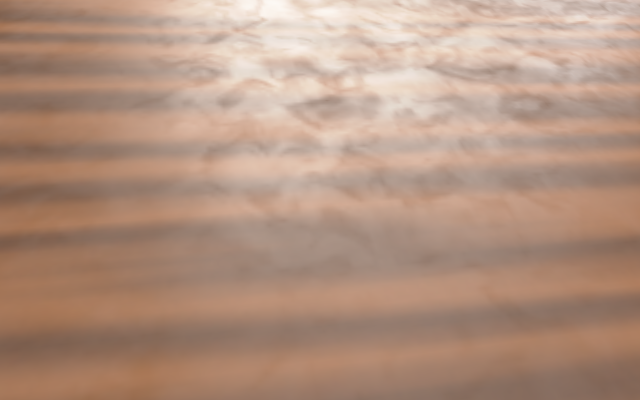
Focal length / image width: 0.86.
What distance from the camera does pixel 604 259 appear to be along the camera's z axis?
288 millimetres

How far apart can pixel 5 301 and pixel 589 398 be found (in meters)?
0.252

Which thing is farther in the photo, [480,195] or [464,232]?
[480,195]

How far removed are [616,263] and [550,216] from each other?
0.041 meters

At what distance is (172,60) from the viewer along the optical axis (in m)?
0.391

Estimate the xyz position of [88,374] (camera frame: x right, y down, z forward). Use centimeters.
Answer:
(-9.2, 6.9, 22.0)

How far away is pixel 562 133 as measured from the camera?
367 millimetres

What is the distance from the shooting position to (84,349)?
22.7 cm

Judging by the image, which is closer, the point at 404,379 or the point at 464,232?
the point at 404,379

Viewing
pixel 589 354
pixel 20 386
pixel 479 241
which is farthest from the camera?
pixel 479 241

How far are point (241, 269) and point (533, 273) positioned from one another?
14.5 centimetres

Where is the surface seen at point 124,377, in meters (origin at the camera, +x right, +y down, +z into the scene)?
(-0.078, 0.071, 0.220)

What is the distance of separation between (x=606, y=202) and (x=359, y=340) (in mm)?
179

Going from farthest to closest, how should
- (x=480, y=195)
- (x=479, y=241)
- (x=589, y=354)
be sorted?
(x=480, y=195) > (x=479, y=241) > (x=589, y=354)

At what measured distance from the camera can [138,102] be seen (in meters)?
0.352

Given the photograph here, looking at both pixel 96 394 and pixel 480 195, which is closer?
pixel 96 394

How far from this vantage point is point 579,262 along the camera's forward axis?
0.285m

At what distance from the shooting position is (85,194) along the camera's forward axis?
11.44 inches

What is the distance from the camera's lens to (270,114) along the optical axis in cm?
35.5

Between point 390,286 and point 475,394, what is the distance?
61 millimetres

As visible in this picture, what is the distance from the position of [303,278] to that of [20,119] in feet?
0.665

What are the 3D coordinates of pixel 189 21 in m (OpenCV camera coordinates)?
(-0.102, -0.140, 0.434)

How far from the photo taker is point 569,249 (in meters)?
0.291
